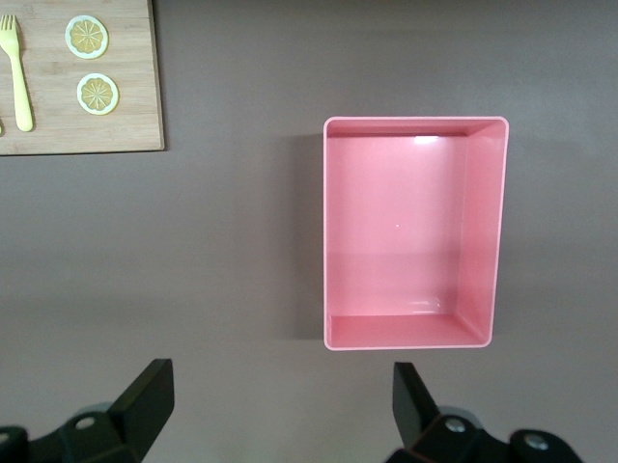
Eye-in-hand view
> Depth reading at the bin located at column 410, row 241 in centimetres? Round it. Say it as you would aloud.
Sixty-one centimetres
> Length of the straight line joining the bin located at column 410, row 241 and pixel column 293, row 405 in centimetres? Round it. Say it as you would aloud.
Thirty-five centimetres
> From this vantage point, how far off is pixel column 293, row 405 in centimetres? Round it. Say it as you would aloud.
Sixty-six centimetres
> How far does the camera sit from pixel column 42, row 68 in centimetres? Round it. Say it as you would aloud.
Fifty-five centimetres
